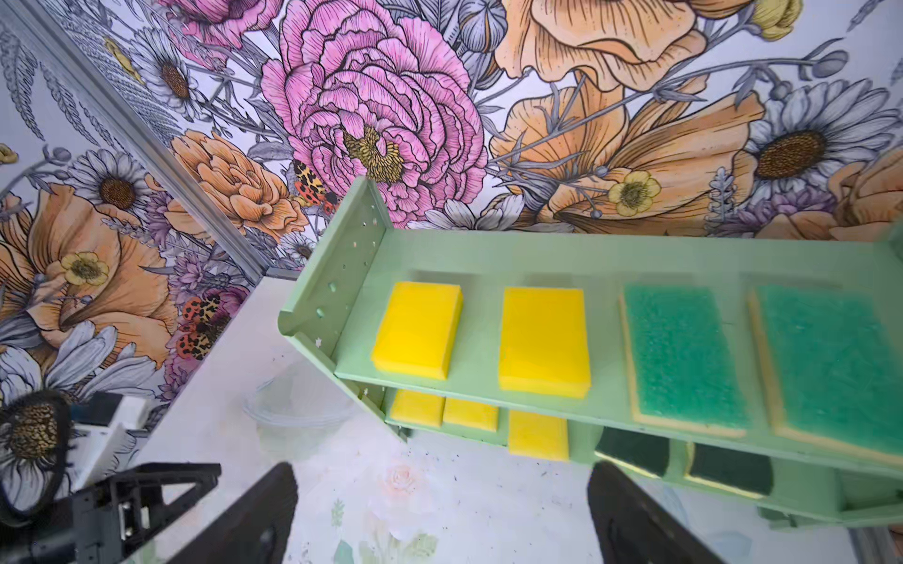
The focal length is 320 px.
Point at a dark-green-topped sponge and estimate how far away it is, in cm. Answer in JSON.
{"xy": [685, 388], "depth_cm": 23.1}
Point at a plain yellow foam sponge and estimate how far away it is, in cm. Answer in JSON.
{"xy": [415, 339], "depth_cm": 29.2}
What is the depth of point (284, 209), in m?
0.68
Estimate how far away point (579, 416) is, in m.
0.26
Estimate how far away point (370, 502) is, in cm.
49.8
